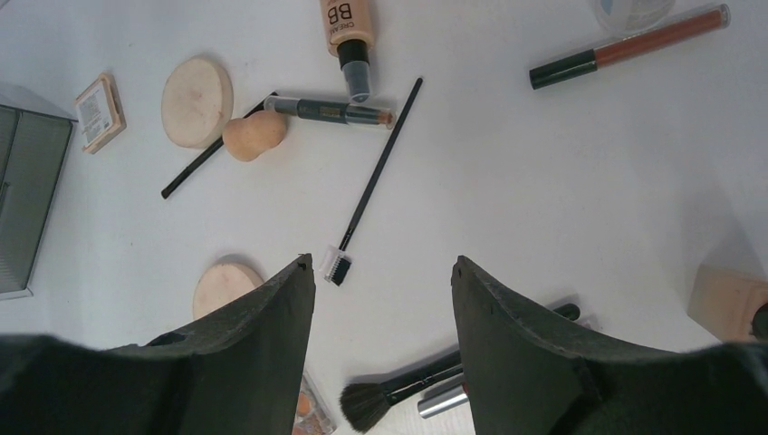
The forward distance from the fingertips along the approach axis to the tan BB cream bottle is 21 cm.
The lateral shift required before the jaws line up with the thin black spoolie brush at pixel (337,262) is 4 cm to the left.
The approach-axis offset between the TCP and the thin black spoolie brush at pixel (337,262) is 9 cm.
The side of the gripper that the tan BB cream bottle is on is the left.
